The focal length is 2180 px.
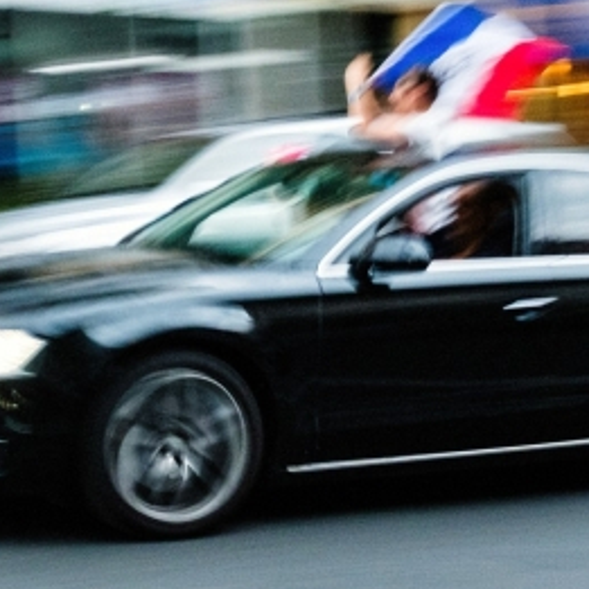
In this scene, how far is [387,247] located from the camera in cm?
765

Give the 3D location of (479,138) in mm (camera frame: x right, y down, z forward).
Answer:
(801, -674, 9450)

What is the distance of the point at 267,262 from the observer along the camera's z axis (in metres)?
7.68

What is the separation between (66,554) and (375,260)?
1.50 meters

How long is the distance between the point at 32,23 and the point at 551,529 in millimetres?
17453

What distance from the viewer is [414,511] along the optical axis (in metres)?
7.93

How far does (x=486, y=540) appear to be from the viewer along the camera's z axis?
7430mm

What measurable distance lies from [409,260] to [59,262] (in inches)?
49.0

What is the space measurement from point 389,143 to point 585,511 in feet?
5.34

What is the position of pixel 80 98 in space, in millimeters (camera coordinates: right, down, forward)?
(-2400, -2197, 24665)

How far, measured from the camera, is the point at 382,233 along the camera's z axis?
7.74 meters

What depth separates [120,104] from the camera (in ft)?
82.8

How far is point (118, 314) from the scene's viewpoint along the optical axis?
7.28 metres

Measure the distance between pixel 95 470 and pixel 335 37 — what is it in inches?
760

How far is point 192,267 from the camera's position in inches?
302

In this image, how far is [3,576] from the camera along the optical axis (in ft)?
22.5

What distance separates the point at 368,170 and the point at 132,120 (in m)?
17.5

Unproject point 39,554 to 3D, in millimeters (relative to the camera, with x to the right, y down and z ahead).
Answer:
(-838, 853, 7170)
